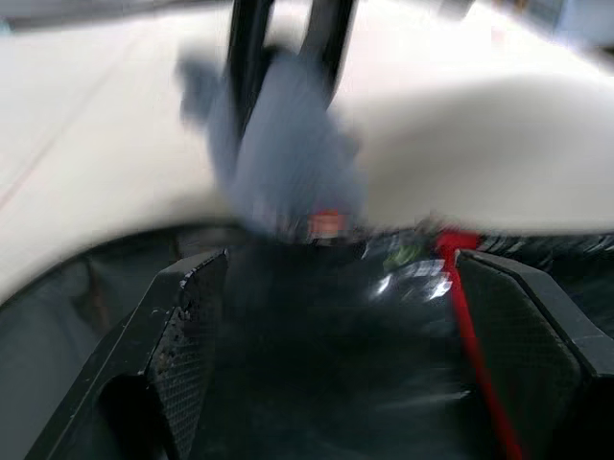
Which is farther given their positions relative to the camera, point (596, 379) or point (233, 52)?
point (233, 52)

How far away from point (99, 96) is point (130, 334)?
0.293 m

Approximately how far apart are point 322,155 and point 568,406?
91 millimetres

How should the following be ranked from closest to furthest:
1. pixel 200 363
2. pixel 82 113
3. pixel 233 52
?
pixel 200 363 < pixel 233 52 < pixel 82 113

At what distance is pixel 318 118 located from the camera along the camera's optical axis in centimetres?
12.5

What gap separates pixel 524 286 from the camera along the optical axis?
0.238 feet

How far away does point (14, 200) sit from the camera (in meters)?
0.201

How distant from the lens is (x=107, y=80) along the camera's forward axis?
31.4cm

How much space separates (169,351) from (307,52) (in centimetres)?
10.6

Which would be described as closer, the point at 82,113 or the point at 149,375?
the point at 149,375

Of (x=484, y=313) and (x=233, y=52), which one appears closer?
(x=484, y=313)

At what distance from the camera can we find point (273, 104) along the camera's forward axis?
4.77 inches

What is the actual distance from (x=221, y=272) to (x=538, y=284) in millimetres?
69

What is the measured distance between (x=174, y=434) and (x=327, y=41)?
0.121 m

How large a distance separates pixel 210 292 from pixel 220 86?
80 millimetres

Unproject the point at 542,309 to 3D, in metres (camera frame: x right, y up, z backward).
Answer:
(0.042, -0.014, -0.067)

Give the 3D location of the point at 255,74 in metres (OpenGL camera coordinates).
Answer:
(-0.016, 0.050, -0.119)

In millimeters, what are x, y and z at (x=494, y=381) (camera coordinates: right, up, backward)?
(39, -31, -78)

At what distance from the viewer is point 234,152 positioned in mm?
131

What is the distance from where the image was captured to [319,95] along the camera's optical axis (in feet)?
0.413

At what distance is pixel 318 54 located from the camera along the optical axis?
128mm

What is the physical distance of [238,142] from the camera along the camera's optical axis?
5.07 inches

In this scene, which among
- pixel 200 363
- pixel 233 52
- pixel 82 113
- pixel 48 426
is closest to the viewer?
pixel 48 426
